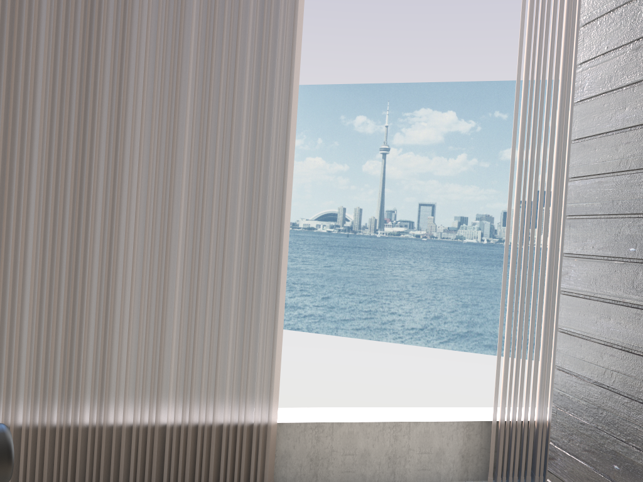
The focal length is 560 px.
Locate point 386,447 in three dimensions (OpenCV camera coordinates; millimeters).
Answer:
(271, 863, 2324)

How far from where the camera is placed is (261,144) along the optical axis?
2136mm

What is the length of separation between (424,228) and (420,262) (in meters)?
1.94

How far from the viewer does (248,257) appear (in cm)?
211

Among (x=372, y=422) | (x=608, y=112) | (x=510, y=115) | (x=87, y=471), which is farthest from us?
(x=510, y=115)

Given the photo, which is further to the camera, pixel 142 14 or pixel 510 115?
pixel 510 115

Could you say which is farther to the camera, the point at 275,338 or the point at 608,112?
the point at 275,338

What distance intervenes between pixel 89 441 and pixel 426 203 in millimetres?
29834

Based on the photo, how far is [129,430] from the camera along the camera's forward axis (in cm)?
204

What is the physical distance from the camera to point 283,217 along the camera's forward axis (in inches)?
83.8

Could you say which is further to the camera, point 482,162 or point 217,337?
point 482,162

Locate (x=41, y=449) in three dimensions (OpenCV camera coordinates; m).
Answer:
(-0.99, 0.74, 1.98)

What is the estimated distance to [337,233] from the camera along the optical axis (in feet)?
107

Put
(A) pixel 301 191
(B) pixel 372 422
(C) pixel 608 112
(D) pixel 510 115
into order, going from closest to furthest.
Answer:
(C) pixel 608 112
(B) pixel 372 422
(D) pixel 510 115
(A) pixel 301 191

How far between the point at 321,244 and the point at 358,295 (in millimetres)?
3715

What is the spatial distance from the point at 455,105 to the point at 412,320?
39.7 ft

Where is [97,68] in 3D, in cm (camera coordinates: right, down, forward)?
(-80, -62, 198)

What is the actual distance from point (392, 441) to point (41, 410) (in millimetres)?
1357

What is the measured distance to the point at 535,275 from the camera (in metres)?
2.36

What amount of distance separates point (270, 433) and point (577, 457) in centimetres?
107

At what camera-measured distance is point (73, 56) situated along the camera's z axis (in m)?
1.96

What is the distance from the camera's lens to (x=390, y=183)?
31573 millimetres

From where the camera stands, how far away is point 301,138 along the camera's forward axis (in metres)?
33.3
